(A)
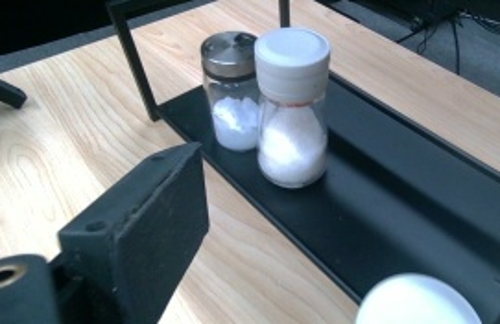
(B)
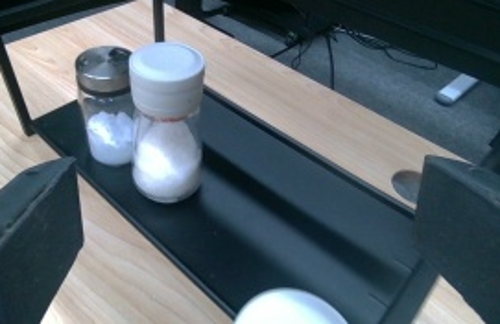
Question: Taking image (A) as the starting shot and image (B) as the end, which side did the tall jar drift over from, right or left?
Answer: right

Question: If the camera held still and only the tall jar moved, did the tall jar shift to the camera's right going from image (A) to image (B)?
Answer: no

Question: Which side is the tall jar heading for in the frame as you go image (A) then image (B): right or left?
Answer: left

